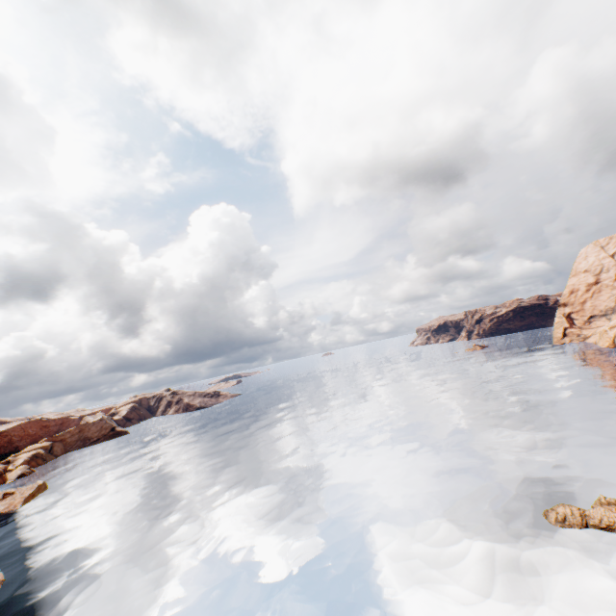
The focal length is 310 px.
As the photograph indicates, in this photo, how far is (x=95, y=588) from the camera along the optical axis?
24.8 meters

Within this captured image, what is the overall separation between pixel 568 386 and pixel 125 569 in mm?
62245

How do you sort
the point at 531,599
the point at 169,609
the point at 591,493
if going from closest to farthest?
the point at 531,599
the point at 169,609
the point at 591,493

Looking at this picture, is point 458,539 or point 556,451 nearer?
point 458,539

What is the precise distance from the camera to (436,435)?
40938 millimetres

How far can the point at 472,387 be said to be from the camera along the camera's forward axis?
2447 inches

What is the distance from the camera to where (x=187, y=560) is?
25.8 meters

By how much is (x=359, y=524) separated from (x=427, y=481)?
8.56m

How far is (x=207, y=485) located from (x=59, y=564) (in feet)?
51.6

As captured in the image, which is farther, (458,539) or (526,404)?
(526,404)

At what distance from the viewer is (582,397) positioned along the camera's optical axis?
4291 centimetres

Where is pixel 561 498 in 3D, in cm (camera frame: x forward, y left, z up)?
(2316, -1907, -1429)

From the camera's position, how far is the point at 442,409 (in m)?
51.8

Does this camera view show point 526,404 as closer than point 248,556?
No

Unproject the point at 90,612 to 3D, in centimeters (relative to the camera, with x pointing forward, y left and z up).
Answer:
(2222, 1566, -2198)

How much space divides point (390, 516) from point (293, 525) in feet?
28.4

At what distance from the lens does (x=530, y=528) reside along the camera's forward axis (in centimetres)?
2077

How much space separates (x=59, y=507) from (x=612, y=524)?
211 feet

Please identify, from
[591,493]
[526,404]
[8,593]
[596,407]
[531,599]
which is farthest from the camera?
[526,404]

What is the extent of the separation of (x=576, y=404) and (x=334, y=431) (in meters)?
34.3

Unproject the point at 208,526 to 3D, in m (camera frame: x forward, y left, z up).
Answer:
(30.72, 9.94, -21.74)

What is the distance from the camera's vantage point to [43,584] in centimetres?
2703

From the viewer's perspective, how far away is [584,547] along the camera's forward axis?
18.4 metres
